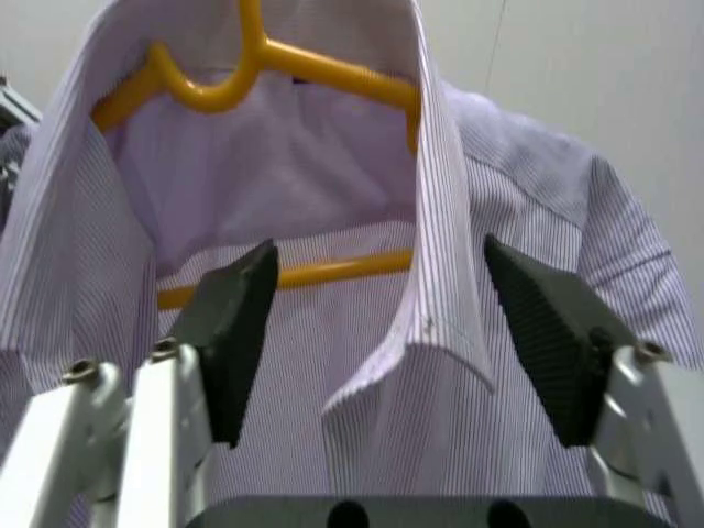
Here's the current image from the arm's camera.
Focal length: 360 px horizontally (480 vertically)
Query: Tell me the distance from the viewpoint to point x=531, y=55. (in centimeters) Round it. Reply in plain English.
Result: Seen from the camera, point x=531, y=55 lies at a depth of 60cm.
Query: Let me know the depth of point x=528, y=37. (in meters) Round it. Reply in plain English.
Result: Seen from the camera, point x=528, y=37 lies at a depth of 0.61m.
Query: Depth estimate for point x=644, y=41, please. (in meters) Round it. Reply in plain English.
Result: Looking through the camera, point x=644, y=41 is about 0.54m away.
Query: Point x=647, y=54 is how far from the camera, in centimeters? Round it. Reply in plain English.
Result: In camera coordinates, point x=647, y=54 has a depth of 53cm.
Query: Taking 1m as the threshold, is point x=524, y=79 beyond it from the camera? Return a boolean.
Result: false
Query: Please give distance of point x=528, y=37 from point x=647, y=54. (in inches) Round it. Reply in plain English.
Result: The distance separating point x=528, y=37 and point x=647, y=54 is roughly 7in.
